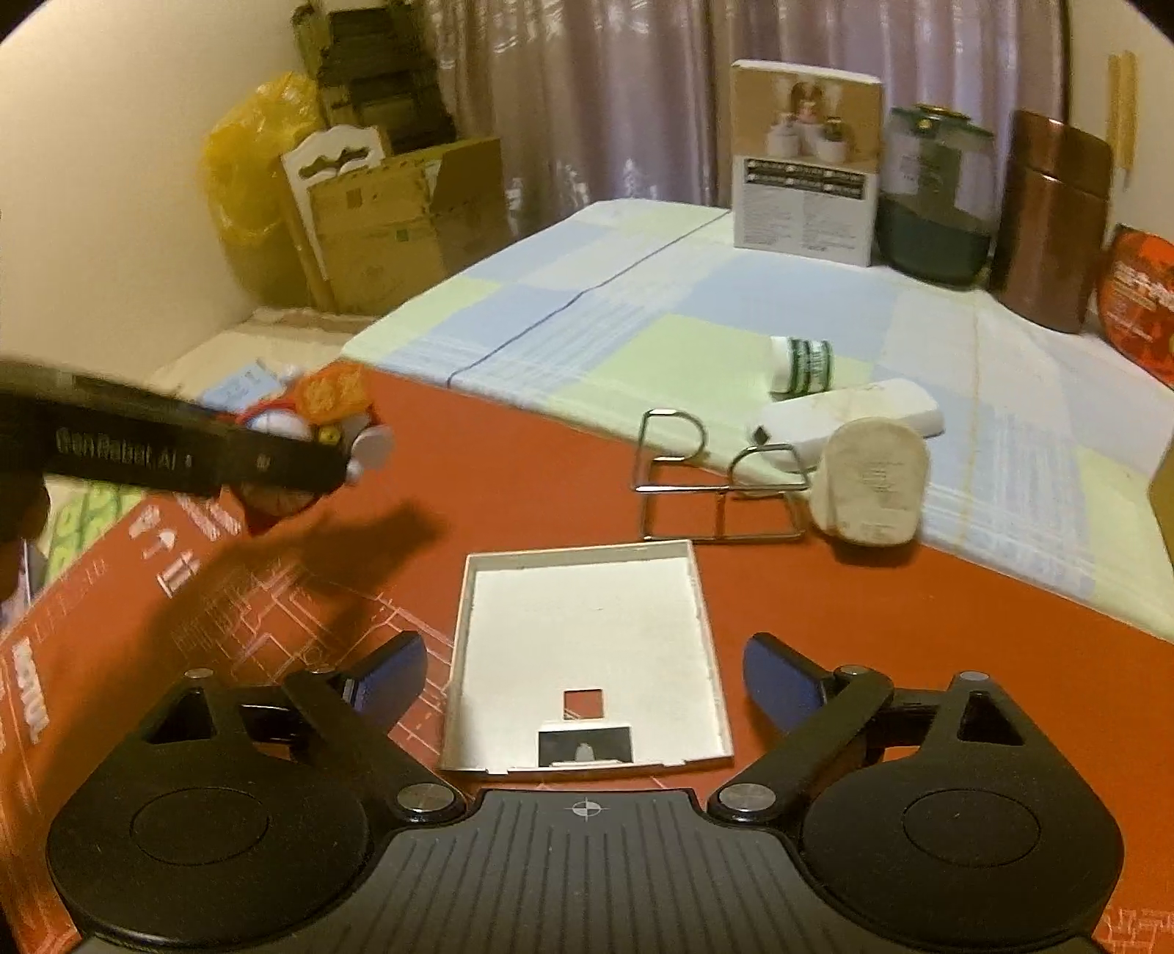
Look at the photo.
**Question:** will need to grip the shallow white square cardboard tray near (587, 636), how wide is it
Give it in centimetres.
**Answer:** Around 9.1 centimetres across.

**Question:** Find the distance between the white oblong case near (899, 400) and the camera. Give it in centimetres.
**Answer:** About 25.0 centimetres.

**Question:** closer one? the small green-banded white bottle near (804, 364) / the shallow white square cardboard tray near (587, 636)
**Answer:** The shallow white square cardboard tray, I think.

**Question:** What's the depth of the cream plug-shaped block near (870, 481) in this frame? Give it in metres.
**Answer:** The camera is 0.191 metres from the cream plug-shaped block near (870, 481).

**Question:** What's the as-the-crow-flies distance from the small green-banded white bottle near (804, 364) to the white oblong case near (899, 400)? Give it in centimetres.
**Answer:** Around 5.5 centimetres, point to point.

